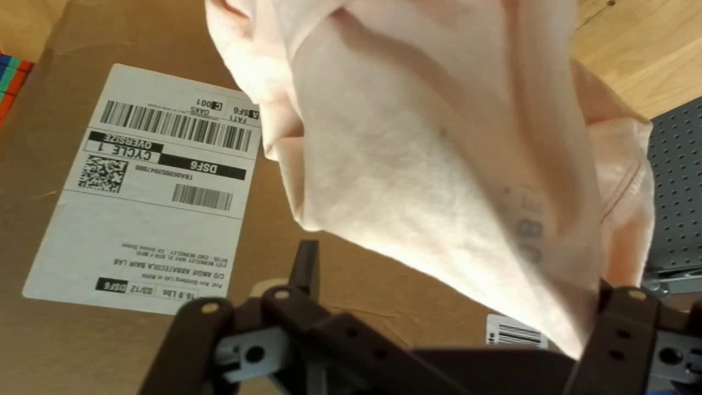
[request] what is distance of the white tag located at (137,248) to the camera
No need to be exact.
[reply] 0.23 meters
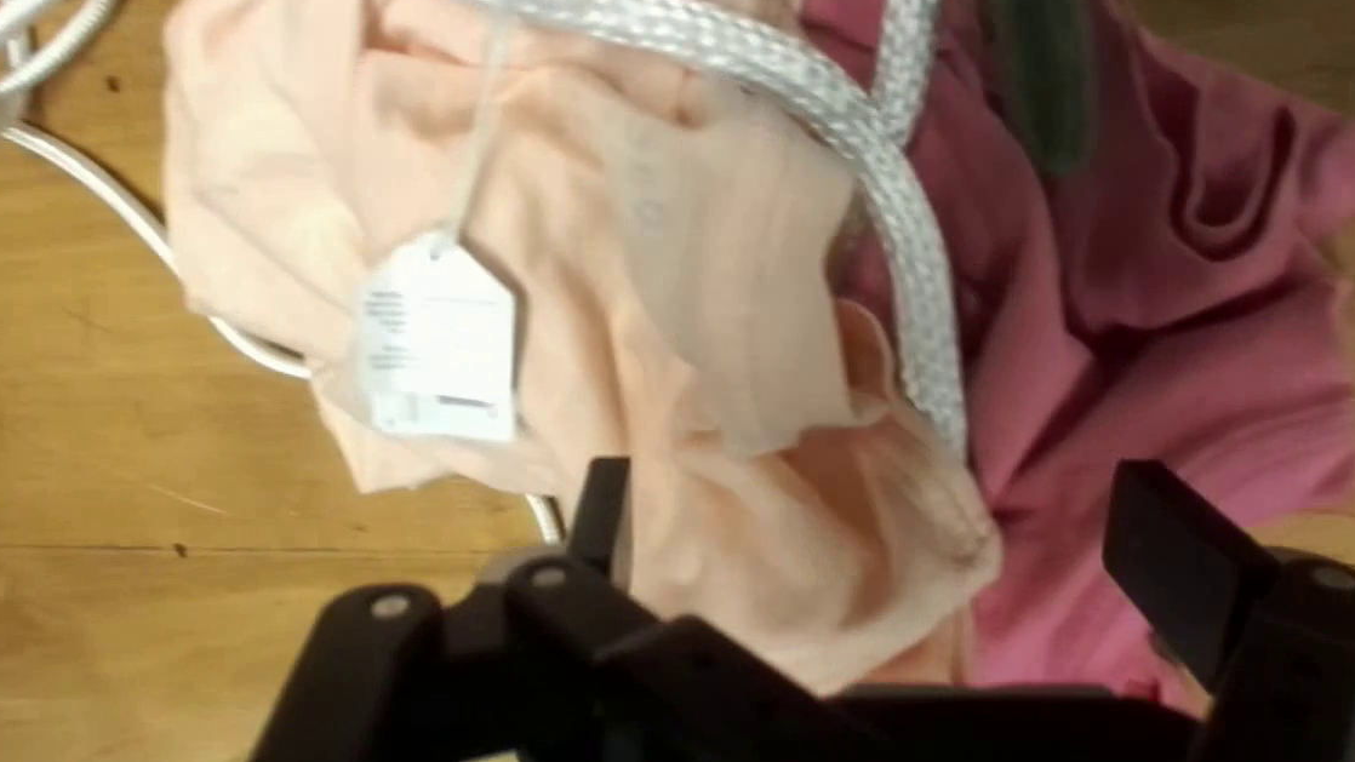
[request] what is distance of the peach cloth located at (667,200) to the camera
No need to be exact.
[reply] 0.18 meters
